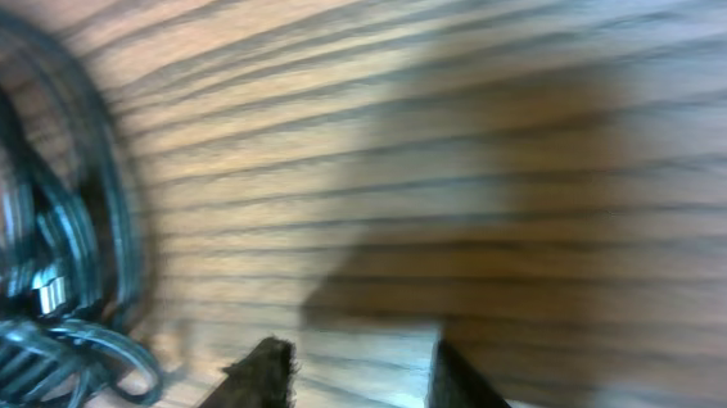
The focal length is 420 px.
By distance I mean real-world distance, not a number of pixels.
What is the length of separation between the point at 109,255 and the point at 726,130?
0.509 ft

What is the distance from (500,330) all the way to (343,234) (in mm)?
41

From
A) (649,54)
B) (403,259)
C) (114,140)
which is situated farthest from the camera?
(114,140)

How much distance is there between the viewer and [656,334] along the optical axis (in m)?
0.080

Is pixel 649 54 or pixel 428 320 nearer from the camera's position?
pixel 649 54

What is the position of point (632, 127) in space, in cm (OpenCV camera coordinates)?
(4.9, -1.4, 7.5)

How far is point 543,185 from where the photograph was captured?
82 millimetres

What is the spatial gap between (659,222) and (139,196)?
128mm

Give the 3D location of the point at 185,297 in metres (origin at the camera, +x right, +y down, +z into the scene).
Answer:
(-0.052, 0.027, 0.122)

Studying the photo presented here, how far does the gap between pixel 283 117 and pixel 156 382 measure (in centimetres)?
9.7

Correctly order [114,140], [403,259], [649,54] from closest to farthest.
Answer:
1. [649,54]
2. [403,259]
3. [114,140]

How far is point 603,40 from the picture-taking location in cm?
7.4

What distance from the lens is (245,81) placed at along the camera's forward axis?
10.1 centimetres

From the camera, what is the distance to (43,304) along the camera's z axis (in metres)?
0.129

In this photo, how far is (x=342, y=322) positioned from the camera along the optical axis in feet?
0.343

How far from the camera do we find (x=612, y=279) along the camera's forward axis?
0.081 m

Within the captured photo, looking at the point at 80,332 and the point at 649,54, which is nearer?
the point at 649,54

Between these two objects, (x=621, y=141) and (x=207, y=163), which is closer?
(x=621, y=141)

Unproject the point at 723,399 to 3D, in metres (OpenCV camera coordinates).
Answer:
(0.069, 0.037, 0.078)

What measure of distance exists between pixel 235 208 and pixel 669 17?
0.099 meters

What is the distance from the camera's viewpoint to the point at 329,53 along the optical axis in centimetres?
9.2

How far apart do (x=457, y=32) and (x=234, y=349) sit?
0.332 feet

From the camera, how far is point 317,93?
3.73 inches
